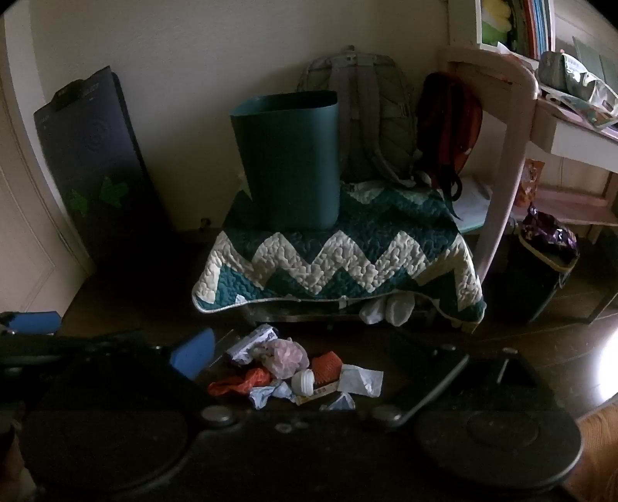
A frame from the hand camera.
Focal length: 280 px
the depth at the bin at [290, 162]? The camera is 0.554 meters from the bin at [290, 162].
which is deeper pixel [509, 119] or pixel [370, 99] Pixel [370, 99] is further away.
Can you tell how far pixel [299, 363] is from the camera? Depth: 0.789 meters.
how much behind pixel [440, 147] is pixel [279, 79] Around 0.159 meters deeper.
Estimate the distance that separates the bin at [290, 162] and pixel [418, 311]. Close to 0.562 meters.
